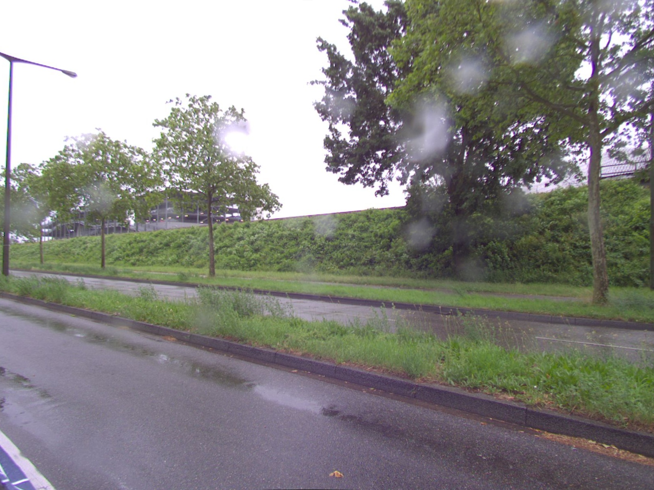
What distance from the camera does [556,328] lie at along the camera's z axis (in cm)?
1056

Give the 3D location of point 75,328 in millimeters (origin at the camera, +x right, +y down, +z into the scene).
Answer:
(-6095, 1981, 9657)

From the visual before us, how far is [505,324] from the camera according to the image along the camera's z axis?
1141 centimetres

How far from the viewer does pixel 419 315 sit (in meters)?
11.1

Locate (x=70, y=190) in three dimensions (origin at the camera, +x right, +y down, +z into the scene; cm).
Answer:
(-1899, -391, 2948)

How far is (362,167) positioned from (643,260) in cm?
1519

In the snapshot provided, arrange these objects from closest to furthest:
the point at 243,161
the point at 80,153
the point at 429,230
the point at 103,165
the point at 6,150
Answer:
1. the point at 6,150
2. the point at 243,161
3. the point at 429,230
4. the point at 103,165
5. the point at 80,153

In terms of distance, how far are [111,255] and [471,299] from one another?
58177 mm

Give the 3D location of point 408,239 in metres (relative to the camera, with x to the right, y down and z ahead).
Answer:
(5.08, -0.33, 25.54)

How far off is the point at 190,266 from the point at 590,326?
132 ft

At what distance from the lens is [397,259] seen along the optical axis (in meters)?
29.2

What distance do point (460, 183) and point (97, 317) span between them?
1708cm

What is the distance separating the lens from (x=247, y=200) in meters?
24.6

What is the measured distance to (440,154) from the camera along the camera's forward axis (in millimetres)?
20701

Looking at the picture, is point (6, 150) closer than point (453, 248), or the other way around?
point (6, 150)

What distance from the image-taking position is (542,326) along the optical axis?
418 inches

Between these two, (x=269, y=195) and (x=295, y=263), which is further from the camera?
(x=295, y=263)

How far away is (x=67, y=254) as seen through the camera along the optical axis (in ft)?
247

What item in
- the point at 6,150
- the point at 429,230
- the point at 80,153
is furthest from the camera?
the point at 80,153

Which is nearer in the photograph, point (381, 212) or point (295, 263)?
point (295, 263)

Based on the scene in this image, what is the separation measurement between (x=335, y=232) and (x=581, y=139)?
24461mm

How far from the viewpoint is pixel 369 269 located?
29864mm

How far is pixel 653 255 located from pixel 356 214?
23927 millimetres
